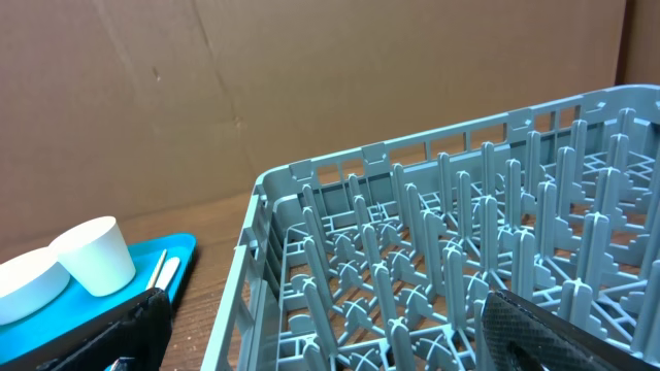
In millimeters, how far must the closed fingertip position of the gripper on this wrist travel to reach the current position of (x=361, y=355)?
203

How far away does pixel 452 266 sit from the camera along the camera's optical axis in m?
0.23

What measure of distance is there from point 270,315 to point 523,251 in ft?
0.68

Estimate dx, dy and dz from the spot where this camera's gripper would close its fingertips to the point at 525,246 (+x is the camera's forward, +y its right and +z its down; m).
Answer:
(0.135, 0.137, 0.008)

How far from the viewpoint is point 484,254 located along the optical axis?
0.31 metres

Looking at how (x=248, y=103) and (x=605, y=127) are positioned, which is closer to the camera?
(x=605, y=127)

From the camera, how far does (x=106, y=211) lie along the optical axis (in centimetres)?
65.6

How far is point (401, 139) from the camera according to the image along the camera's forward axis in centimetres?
41.9

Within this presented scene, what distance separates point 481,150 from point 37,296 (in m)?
0.60

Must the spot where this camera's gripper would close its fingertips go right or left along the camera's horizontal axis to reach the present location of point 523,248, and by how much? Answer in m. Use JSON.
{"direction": "right", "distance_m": 0.136}

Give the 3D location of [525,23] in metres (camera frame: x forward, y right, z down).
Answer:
(0.537, 0.321, -0.261)

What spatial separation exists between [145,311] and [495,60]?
2.054 ft

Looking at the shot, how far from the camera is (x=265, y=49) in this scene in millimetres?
537

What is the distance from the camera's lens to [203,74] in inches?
21.66

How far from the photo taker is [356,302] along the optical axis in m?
0.30

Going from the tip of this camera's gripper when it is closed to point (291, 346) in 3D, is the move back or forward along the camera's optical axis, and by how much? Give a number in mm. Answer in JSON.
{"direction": "forward", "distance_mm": 191}

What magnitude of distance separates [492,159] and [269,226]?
11.28 inches

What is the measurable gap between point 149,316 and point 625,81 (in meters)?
0.78

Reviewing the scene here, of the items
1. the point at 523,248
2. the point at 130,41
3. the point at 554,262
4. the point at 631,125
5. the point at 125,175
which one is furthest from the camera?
the point at 125,175

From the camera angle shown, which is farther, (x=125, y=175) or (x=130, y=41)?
(x=125, y=175)

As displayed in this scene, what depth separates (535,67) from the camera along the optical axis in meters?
0.57

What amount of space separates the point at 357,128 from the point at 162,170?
36.9 cm

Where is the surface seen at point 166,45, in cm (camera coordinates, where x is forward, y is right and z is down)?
(52.8, -25.5, -22.0)

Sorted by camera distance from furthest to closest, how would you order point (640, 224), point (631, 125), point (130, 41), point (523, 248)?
point (130, 41), point (631, 125), point (640, 224), point (523, 248)

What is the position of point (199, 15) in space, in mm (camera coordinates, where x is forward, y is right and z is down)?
(511, -196, -259)

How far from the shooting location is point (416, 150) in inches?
24.71

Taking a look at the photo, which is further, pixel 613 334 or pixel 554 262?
pixel 554 262
